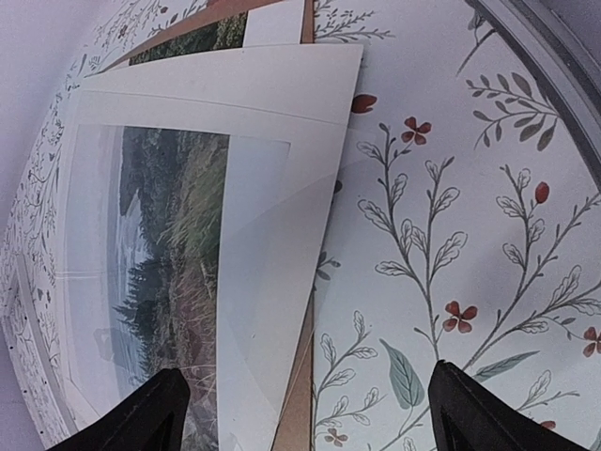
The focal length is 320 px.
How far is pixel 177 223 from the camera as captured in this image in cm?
18.0

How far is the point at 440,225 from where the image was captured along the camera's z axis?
4.53 inches

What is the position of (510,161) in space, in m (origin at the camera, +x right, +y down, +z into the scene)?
(0.078, -0.024, 0.102)

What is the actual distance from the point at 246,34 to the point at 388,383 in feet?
0.629

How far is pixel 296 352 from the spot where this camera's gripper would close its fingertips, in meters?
0.051

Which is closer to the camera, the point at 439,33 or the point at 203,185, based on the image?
the point at 439,33

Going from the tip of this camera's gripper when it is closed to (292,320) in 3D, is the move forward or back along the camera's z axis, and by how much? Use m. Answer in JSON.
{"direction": "forward", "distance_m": 0.051}

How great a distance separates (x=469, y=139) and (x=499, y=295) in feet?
0.199

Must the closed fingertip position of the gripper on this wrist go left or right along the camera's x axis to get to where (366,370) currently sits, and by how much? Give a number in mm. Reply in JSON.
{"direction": "right", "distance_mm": 27}

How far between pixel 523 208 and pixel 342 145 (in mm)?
78

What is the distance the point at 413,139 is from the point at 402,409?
0.115 metres

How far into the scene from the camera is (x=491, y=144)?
105mm

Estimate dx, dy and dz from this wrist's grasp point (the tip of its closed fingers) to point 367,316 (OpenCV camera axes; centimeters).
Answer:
(2.6, -1.4, 3.6)

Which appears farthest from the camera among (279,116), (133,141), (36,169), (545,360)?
(36,169)

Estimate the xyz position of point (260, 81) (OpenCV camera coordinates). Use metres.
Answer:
(-0.021, -0.072, 0.152)

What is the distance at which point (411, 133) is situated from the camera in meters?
0.120

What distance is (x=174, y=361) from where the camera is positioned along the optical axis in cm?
18.8

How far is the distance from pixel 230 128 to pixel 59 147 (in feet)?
0.908

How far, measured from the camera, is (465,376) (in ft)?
0.258

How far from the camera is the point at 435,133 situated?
11.5cm

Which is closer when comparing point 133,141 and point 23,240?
point 133,141

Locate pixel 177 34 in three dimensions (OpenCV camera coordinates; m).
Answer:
(-0.087, -0.132, 0.186)

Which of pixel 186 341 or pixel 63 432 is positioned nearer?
pixel 186 341

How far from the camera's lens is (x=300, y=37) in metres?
0.141

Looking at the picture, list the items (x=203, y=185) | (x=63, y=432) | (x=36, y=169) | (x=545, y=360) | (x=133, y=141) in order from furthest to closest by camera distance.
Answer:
(x=63, y=432) > (x=36, y=169) > (x=133, y=141) > (x=203, y=185) > (x=545, y=360)

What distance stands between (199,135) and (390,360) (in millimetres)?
152

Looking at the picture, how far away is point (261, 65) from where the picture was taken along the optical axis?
0.152m
